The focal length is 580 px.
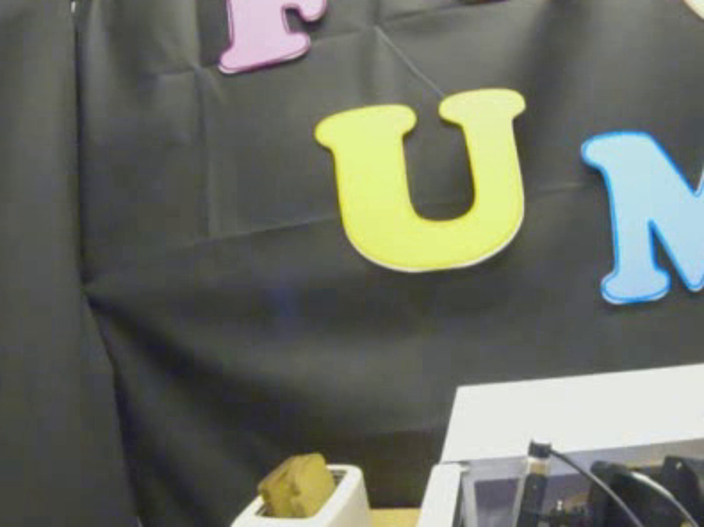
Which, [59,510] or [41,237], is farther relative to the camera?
[41,237]

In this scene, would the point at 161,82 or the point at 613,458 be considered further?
the point at 161,82

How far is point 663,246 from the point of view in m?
0.843

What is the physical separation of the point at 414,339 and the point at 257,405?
1.052ft

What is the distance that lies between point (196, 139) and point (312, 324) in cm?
45.0

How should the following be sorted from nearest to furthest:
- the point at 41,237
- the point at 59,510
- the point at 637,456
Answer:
the point at 637,456 < the point at 59,510 < the point at 41,237

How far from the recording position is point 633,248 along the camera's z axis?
2.806 feet

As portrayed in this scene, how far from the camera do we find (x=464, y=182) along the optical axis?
91.8 cm

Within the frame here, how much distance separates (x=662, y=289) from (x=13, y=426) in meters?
1.105

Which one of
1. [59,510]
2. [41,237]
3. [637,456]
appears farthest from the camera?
[41,237]

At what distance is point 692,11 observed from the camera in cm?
82.8

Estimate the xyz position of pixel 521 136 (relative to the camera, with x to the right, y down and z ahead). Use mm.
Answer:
(275, -250, 902)

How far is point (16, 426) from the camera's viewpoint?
795 mm

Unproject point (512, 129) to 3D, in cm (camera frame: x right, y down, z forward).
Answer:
(26.1, -26.3, 90.3)

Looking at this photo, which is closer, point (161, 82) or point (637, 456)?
point (637, 456)

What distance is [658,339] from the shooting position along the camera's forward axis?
844mm

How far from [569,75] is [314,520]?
34.68 inches

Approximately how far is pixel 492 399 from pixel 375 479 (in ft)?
1.091

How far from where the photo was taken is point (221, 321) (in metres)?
0.993

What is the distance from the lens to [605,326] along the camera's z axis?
86.5 cm

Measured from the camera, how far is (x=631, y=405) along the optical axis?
2.068 feet

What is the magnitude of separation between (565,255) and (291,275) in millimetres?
457

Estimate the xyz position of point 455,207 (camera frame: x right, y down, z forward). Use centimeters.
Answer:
(16.6, -10.8, 91.8)
